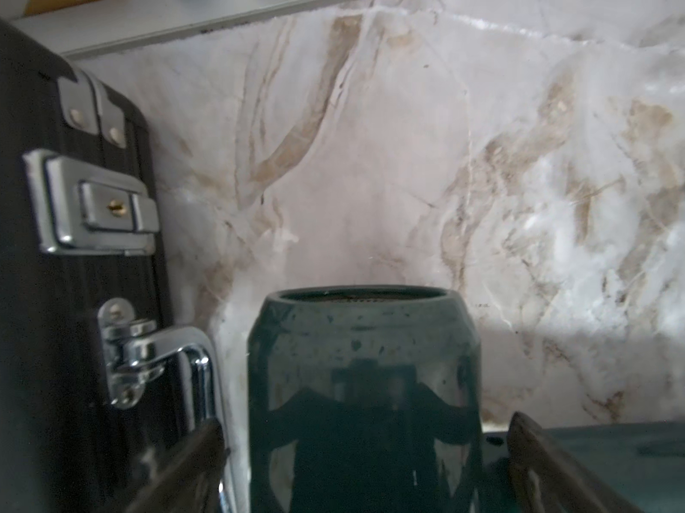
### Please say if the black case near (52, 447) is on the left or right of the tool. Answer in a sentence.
To line up with the black case, the gripper must shift left.

